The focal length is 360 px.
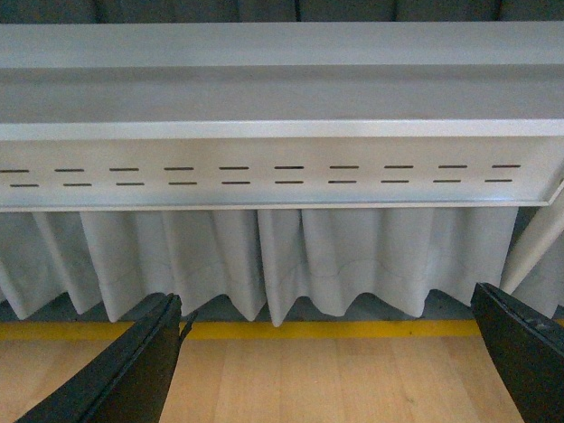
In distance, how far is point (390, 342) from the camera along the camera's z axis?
791 millimetres

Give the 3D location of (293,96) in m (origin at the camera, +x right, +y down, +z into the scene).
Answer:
(0.015, -0.151, 0.473)

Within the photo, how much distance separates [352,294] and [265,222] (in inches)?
10.72

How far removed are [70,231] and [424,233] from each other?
687 millimetres

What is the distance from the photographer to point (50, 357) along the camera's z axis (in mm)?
787

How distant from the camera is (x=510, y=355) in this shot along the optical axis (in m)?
0.084

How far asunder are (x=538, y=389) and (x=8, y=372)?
97.8 centimetres

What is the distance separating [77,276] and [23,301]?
0.416ft

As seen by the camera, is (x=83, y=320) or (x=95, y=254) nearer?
(x=95, y=254)

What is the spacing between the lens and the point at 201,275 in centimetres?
76.6

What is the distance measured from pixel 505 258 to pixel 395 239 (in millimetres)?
210

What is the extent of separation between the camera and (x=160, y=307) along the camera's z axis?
89mm

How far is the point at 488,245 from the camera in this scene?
67.3 centimetres

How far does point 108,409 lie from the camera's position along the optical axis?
6.6 centimetres

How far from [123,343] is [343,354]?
2.487 feet

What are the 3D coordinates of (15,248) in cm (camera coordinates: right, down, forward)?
(-53.6, 7.4, 72.0)

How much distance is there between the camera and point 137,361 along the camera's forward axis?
7.5cm

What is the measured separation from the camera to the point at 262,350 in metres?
0.779

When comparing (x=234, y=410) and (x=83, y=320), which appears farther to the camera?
(x=83, y=320)

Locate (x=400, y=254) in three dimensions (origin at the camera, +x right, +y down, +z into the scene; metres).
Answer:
(0.233, 0.084, 0.704)
